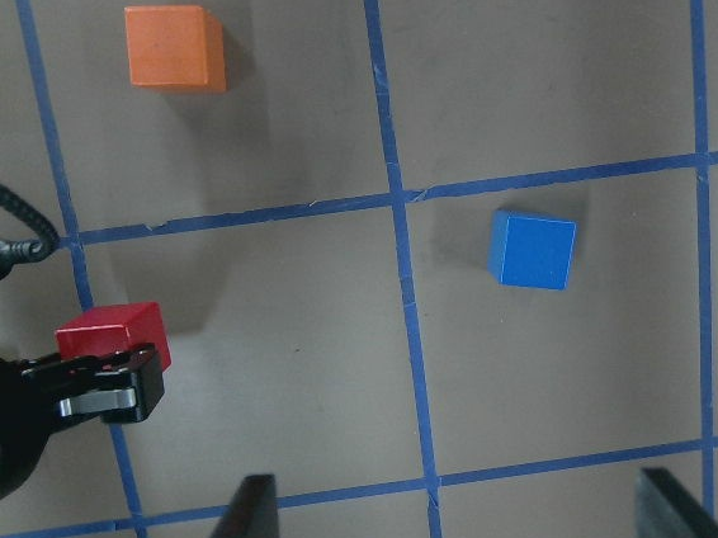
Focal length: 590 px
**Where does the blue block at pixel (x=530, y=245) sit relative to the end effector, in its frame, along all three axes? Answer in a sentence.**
To bring the fingertips to the blue block at pixel (x=530, y=245), the gripper must move 7.3 cm to the right, 4.8 cm up and 25.9 cm forward.

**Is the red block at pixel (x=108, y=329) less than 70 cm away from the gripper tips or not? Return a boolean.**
True

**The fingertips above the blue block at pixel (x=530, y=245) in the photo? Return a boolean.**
False.

